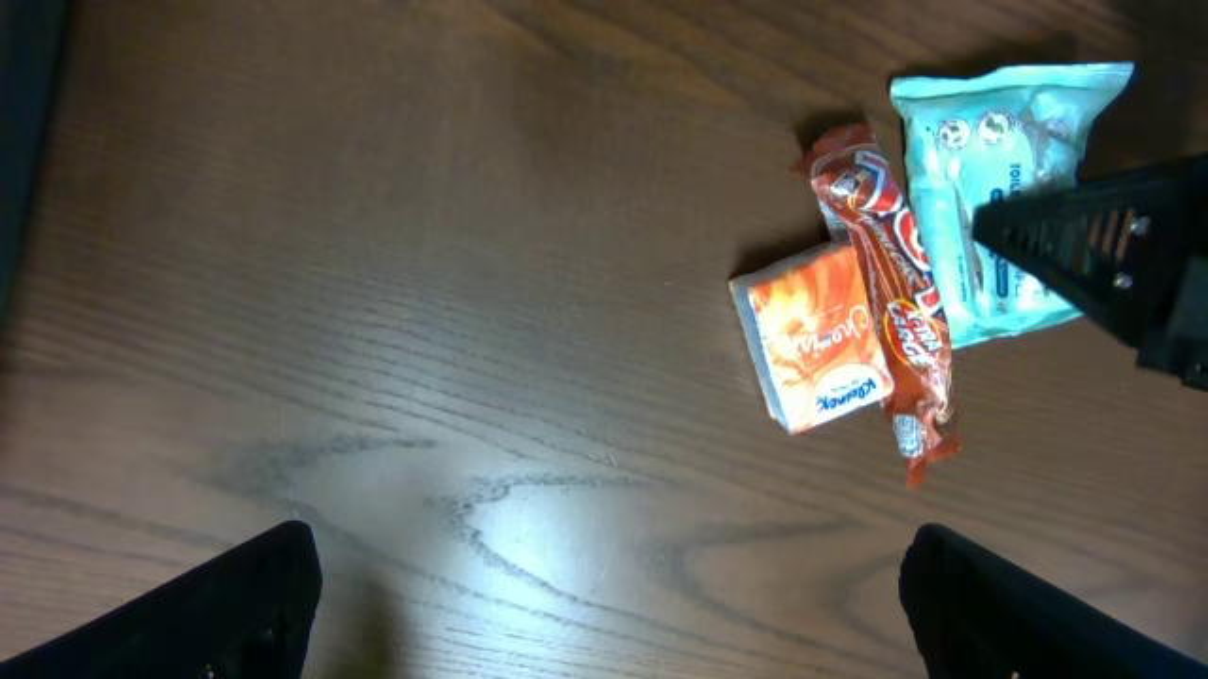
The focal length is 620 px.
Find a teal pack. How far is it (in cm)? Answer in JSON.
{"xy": [1001, 123], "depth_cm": 25.7}
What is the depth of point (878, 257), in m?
0.26
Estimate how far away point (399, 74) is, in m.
0.25
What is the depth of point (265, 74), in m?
0.24
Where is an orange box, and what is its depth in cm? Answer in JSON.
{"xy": [803, 298], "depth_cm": 25.9}
